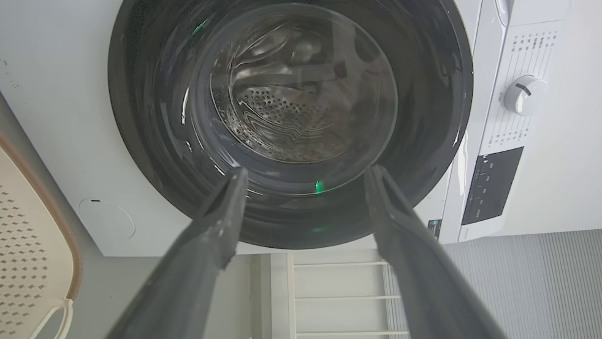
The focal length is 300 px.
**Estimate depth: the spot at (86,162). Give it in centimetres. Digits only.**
52.5

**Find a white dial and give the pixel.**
(525,94)

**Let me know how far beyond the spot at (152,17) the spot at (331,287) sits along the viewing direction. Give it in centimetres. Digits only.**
148.5

